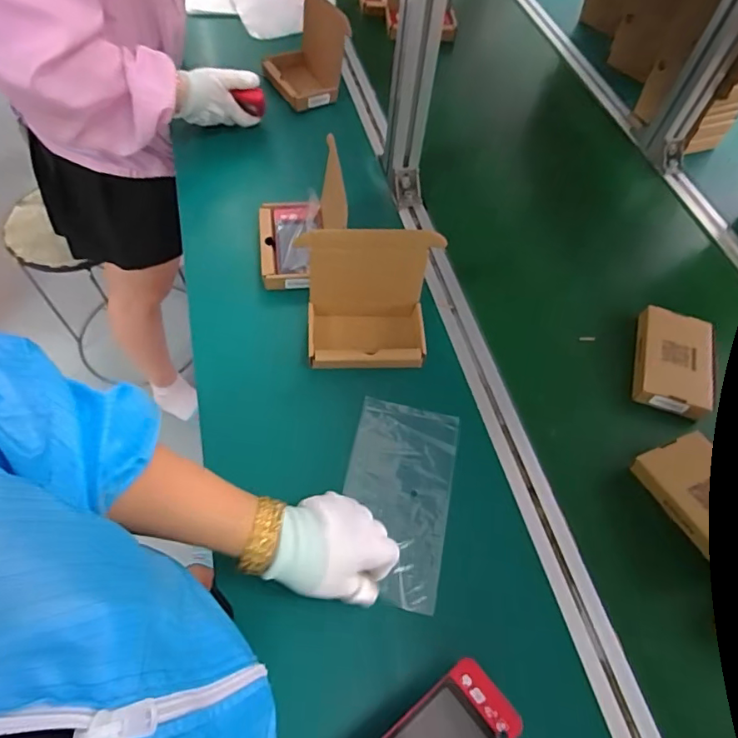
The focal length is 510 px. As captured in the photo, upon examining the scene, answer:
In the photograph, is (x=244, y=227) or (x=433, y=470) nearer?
(x=433, y=470)

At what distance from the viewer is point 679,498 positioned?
0.518 meters

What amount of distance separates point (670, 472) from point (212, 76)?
765 millimetres

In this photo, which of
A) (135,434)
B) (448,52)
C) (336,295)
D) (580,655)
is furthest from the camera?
(448,52)

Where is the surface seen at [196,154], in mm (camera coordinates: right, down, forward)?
(-268, -333, 792)

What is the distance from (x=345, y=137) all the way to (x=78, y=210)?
0.518 meters

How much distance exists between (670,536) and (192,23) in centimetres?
120.3

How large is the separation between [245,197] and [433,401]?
0.417 meters

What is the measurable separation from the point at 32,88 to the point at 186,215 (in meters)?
0.214

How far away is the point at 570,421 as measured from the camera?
601 millimetres

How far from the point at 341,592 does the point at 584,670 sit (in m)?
0.242

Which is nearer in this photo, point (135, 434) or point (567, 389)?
point (135, 434)

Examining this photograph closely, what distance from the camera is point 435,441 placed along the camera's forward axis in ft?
1.834

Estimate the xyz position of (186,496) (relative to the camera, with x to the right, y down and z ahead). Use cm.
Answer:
(-13.4, 9.4, 37.5)

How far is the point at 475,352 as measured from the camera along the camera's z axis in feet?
2.079

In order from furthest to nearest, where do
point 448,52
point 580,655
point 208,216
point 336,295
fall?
point 448,52
point 208,216
point 336,295
point 580,655

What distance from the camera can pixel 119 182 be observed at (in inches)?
35.45

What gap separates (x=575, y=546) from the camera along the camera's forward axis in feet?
1.687

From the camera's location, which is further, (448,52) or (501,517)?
(448,52)

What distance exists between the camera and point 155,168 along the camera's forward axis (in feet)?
2.751

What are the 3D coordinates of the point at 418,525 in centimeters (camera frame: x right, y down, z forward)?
(5.0, 15.7, 51.2)

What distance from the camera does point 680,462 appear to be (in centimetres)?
54.1

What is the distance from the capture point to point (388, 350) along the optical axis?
0.587m
